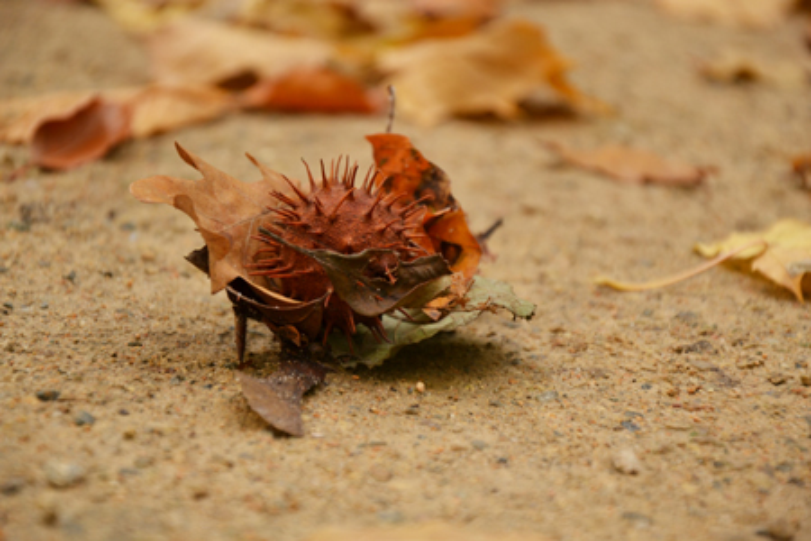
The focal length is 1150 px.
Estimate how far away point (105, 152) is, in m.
0.47
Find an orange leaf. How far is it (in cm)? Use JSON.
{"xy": [478, 73], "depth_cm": 54.8}
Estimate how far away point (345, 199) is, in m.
0.29
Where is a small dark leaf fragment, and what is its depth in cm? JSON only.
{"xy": [282, 394], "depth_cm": 29.1}
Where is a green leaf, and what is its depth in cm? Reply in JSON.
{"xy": [426, 330], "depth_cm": 30.8}
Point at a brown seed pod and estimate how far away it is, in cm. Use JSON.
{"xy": [341, 235], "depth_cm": 29.5}
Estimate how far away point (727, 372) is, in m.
0.32
